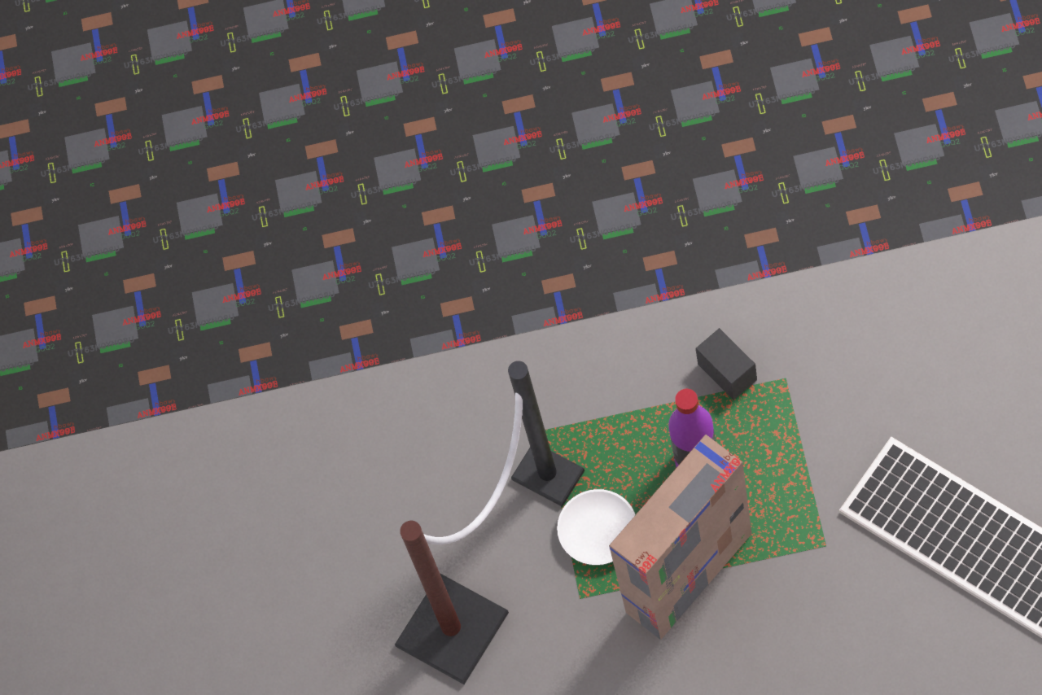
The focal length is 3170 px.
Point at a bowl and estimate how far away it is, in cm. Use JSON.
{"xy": [593, 525], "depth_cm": 439.6}
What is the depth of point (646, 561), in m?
4.075
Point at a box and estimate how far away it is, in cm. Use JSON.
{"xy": [682, 536], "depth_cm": 410.1}
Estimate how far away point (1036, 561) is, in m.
4.296
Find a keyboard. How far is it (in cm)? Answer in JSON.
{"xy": [952, 531], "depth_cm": 432.2}
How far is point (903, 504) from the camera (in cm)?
434.5
